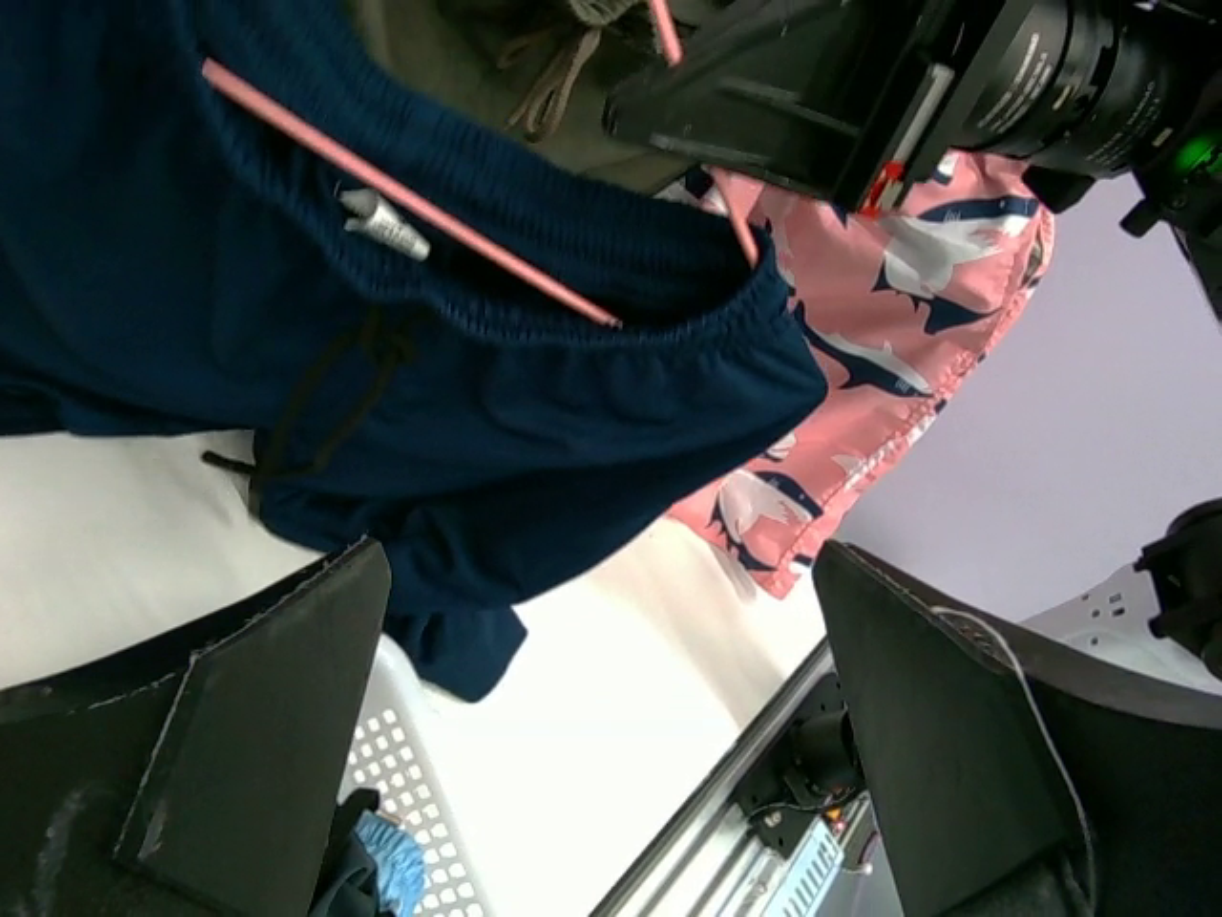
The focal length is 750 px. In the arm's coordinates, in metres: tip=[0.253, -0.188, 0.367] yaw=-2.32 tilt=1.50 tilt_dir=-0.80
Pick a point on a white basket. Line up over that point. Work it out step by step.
White basket: at (388, 759)
Going straight down, the gripper lands at: (203, 820)
Error right in the picture ≈ 0.065 m
Error up in the picture ≈ 0.026 m
Picture right, in the arm's axes = (cos(yaw), sin(yaw)) = (cos(-2.32), sin(-2.32)) = (-0.681, -0.732)
Picture up, in the arm's axes = (-sin(yaw), cos(yaw)) = (0.732, -0.681)
Move = error right × picture right + error up × picture up = 0.065 × (-0.681, -0.732) + 0.026 × (0.732, -0.681) = (-0.025, -0.065) m
New position = tip + move = (0.253, -0.188) + (-0.025, -0.065) = (0.228, -0.253) m
Distance to move = √((-0.025)² + (-0.065)²) = 0.070 m
Already lined up (within 0.02 m)? 0.070 ≥ 0.02, so no
